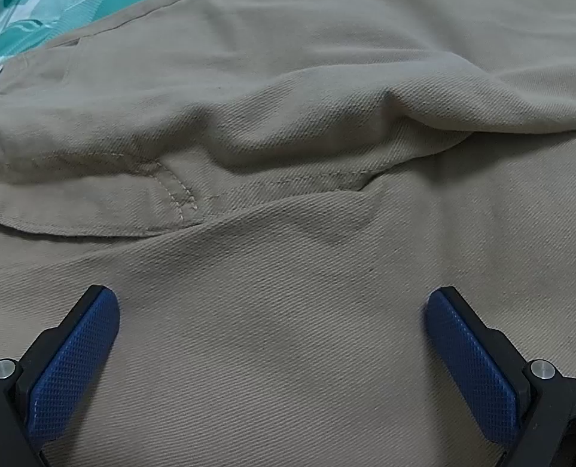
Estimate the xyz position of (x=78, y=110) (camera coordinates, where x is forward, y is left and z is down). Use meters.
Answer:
(0.125, 0.084, -0.048)

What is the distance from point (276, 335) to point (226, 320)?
1.4cm

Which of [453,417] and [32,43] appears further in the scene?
[32,43]

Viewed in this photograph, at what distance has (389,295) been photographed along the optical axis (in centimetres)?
9.5

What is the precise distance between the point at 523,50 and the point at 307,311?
6.79 inches

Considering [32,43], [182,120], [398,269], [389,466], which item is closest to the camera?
[389,466]

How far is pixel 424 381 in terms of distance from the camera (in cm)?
8.7

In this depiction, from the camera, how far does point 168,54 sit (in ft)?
0.59

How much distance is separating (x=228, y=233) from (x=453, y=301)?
0.216ft

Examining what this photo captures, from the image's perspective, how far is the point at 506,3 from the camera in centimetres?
17.3

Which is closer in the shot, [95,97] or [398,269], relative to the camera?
[398,269]

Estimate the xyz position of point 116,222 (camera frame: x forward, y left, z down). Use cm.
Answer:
(11.8, 5.9, -0.3)

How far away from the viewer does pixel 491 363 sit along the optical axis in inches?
2.73

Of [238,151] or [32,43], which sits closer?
[238,151]

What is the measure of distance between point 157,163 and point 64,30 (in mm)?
238

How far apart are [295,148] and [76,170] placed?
0.09 m

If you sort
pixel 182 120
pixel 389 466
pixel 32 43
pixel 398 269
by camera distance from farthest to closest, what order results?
pixel 32 43 > pixel 182 120 > pixel 398 269 > pixel 389 466

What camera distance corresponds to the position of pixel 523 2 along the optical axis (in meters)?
0.17

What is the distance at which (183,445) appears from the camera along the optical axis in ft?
0.26

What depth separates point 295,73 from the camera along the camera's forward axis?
0.12m

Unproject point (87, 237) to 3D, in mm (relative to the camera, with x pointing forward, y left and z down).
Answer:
(119, 71, 3)

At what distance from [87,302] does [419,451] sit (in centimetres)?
9.5

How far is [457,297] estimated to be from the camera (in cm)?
8.8
